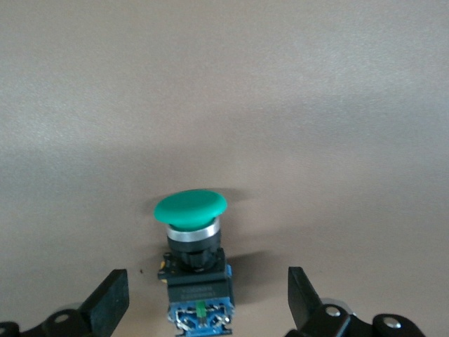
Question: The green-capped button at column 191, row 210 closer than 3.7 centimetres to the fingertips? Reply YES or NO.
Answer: NO

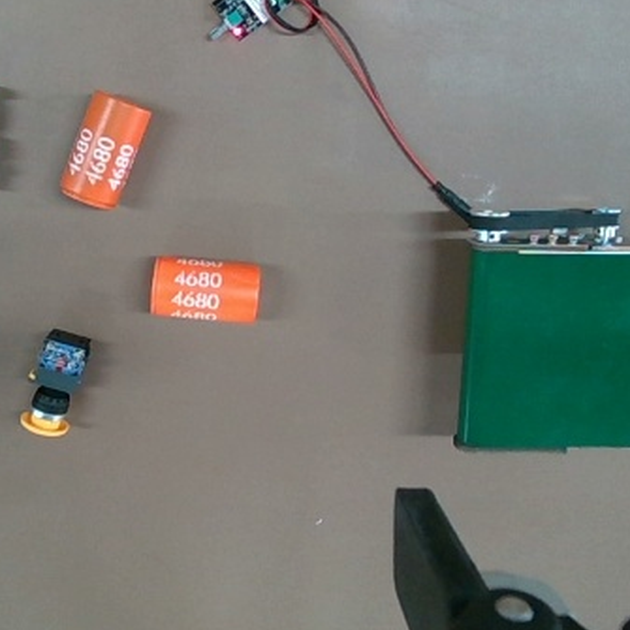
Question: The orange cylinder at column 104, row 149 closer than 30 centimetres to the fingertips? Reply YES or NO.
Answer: NO

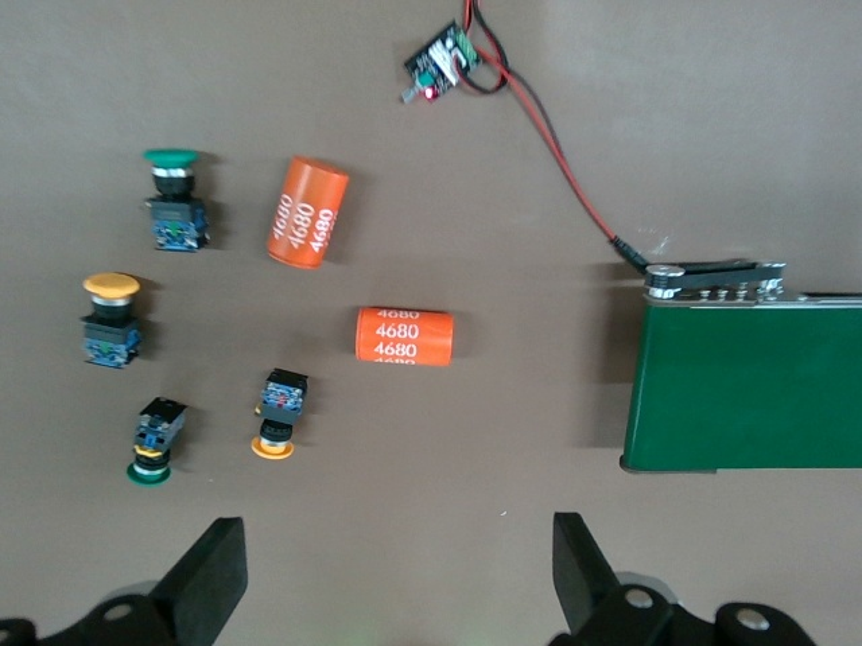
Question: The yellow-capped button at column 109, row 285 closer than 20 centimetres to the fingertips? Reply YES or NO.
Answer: NO

